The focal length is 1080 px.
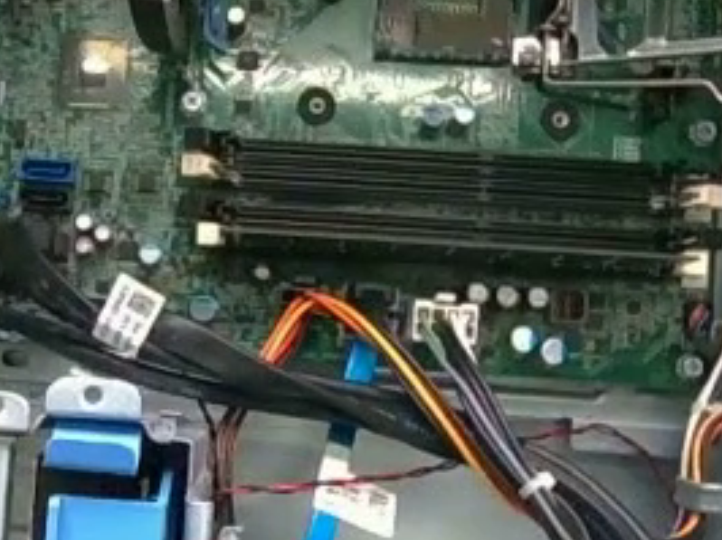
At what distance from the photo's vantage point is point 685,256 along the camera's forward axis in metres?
0.332

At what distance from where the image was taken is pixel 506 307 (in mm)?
340

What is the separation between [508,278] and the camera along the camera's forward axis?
0.339 m

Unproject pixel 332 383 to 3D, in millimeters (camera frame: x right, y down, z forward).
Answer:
(-8, 30, 281)

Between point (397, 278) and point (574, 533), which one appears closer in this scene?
point (574, 533)

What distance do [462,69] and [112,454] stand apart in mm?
205

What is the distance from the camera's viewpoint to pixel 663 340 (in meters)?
0.348

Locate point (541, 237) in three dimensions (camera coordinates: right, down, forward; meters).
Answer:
(0.053, -0.009, 0.339)

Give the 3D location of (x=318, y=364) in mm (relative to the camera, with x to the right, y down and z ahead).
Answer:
(-13, 28, 320)

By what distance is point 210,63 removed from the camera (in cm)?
34.2

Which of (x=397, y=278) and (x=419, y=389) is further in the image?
(x=397, y=278)

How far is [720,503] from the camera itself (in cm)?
31.1

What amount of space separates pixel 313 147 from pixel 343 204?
0.020 meters

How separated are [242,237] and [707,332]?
0.473ft

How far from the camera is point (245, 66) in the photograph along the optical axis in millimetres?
342

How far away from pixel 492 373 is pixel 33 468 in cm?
17.8

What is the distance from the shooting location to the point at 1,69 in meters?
0.334

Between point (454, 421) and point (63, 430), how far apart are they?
0.122 m

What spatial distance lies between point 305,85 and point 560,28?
7.9 cm

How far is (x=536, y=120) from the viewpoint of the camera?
0.351m
